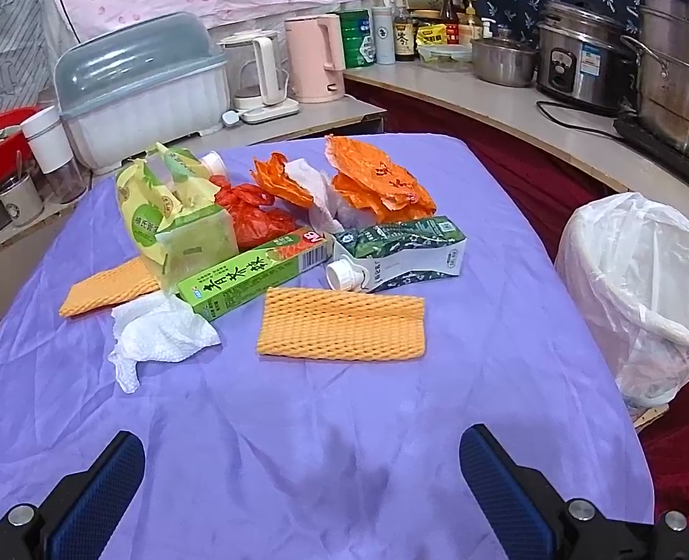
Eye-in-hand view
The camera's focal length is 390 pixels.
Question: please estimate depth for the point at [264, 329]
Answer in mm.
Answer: 314

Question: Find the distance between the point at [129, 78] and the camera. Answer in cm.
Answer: 65.7

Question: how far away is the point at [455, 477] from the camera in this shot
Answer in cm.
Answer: 23.0

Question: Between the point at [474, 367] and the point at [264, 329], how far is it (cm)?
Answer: 17.6

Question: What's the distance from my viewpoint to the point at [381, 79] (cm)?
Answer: 90.5

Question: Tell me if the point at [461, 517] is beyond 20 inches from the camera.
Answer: no

